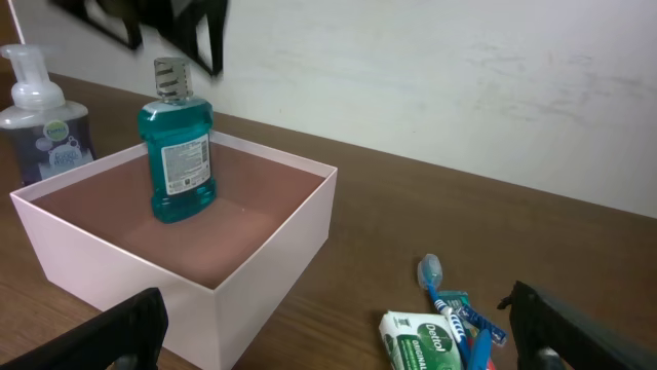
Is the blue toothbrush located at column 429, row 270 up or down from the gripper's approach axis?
Go down.
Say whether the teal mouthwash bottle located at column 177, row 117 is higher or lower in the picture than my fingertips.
In the picture, the teal mouthwash bottle located at column 177, row 117 appears higher than the fingertips.
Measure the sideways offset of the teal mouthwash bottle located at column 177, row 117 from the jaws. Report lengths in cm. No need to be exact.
Something like 15 cm to the left.
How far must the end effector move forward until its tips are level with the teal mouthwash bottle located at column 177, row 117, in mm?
249 mm forward.
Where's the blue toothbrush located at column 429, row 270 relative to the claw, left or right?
For the blue toothbrush located at column 429, row 270, it's right.
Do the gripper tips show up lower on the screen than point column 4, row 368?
No.
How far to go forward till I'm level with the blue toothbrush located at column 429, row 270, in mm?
193 mm or so.
